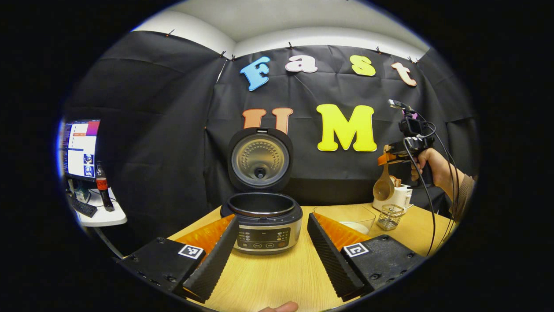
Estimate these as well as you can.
<question>For the log: distance between the spot at (238, 135) and the spot at (388, 130) in meters?</question>
<answer>0.747 m</answer>
<question>Taking depth into account, what's the distance between the spot at (306, 216) and the spot at (204, 126) in meters?</question>
<answer>0.873 m</answer>
<question>Give me the depth of the spot at (306, 216). In meters, please.</question>
<answer>0.552 m</answer>
<question>Which is further into the scene, the spot at (206, 131) or the spot at (238, 135)?</question>
<answer>The spot at (206, 131)</answer>
<question>Would you say the spot at (349, 72) sits under 0.4 m away from the camera? Return a boolean.</question>
<answer>False</answer>
<question>Distance of the spot at (285, 115) from the lens in meters?</question>
<answer>0.767 m</answer>
<question>Which one is closer up, the spot at (388, 130) or the spot at (204, 126)?</question>
<answer>The spot at (388, 130)</answer>
